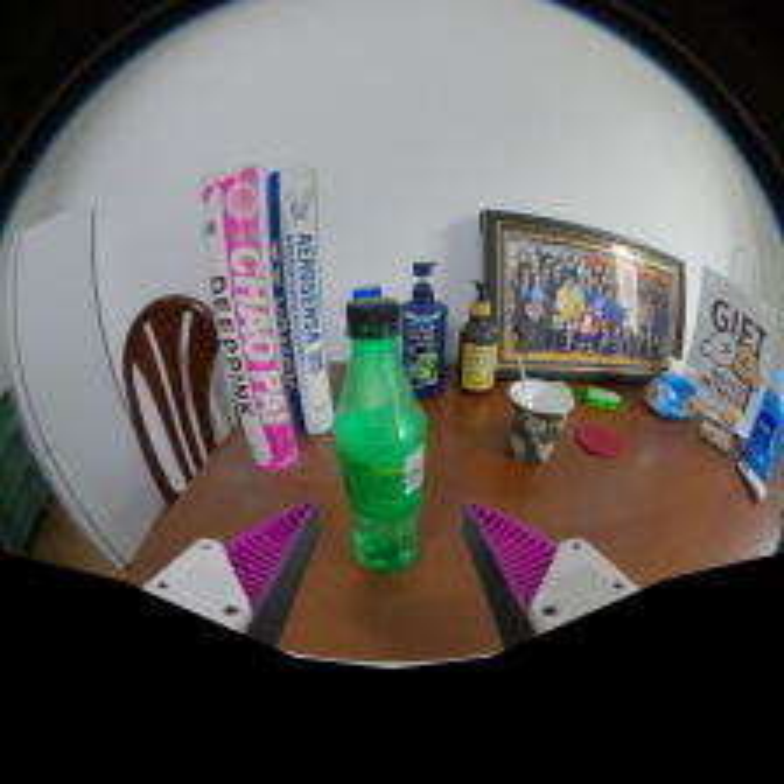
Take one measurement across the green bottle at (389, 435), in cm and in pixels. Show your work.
True span ≈ 5.5 cm
Edges: (337, 435), (425, 435)
Span in the image = 425 - 337 = 88 px
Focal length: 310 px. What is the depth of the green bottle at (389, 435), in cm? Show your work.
Distance from the camera = focal length * true span / span in the image = 310 * 5.5 / 88 = 19.4 cm
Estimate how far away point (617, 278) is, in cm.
52.5
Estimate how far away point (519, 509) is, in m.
0.324
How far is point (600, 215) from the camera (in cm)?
50.5
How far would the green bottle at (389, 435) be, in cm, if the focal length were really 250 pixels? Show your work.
Distance from the camera = focal length * true span / span in the image = 250 * 5.5 / 88 = 15.6 cm
